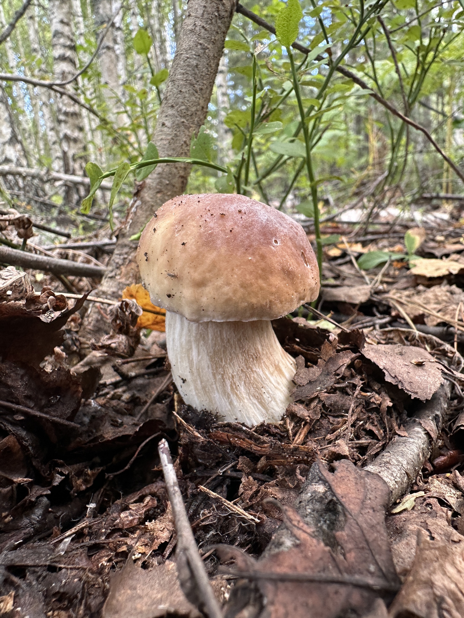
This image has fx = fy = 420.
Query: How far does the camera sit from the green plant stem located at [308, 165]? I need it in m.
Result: 0.232
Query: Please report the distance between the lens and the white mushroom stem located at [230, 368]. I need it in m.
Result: 0.189
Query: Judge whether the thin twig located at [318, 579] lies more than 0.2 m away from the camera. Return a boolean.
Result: False
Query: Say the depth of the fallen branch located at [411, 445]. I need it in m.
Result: 0.161
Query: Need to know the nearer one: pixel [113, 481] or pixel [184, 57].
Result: pixel [113, 481]
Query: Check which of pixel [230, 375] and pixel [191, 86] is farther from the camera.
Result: pixel [191, 86]
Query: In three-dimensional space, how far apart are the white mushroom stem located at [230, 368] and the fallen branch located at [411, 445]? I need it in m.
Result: 0.079
